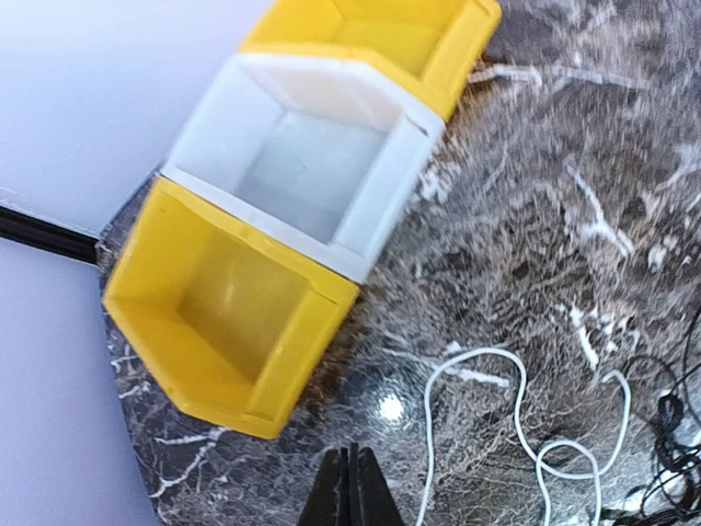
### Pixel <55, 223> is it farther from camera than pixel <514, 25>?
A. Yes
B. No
A.

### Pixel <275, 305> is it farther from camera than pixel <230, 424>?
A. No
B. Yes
B.

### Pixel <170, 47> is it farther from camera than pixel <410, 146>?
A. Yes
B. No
A.

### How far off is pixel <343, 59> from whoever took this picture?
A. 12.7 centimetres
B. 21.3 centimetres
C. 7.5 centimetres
B.

